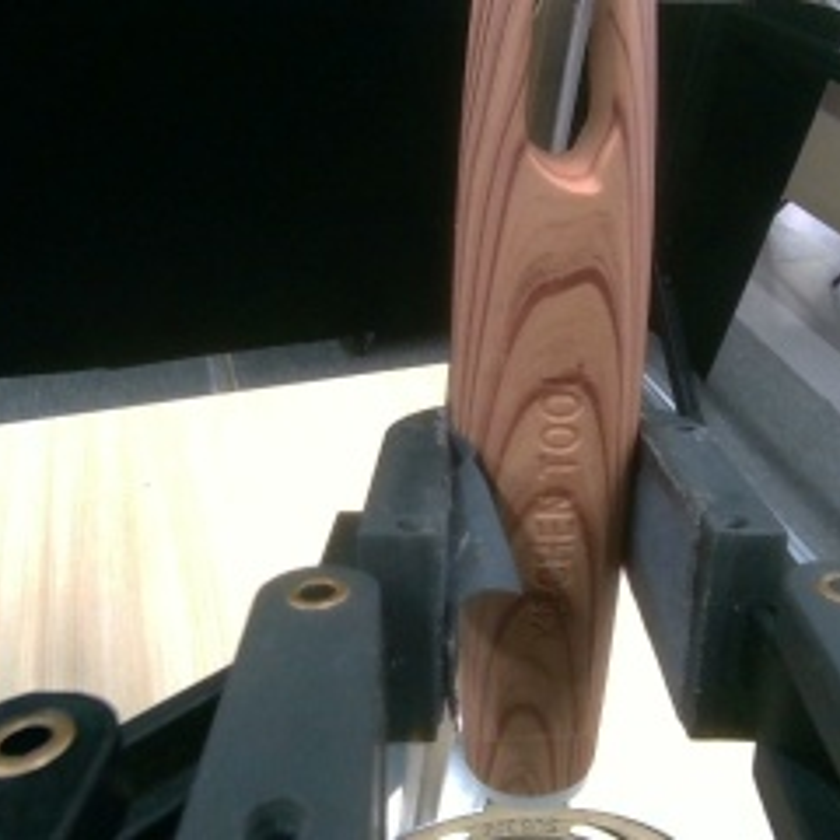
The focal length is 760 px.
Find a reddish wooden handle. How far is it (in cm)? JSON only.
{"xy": [551, 208], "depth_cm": 8.2}
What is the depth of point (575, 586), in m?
0.097
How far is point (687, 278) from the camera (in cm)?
171.5
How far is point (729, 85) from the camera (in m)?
1.420
